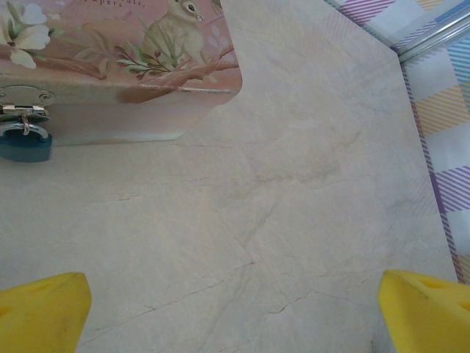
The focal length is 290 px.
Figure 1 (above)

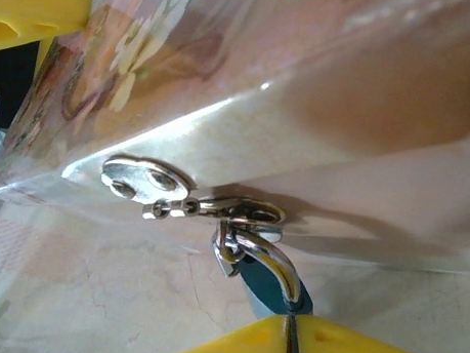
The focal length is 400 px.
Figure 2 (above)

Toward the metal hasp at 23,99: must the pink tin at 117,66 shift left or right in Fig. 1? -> left
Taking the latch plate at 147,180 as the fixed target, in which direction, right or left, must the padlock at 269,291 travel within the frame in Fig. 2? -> left
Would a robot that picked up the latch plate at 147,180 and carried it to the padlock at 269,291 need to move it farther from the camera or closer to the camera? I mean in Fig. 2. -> farther
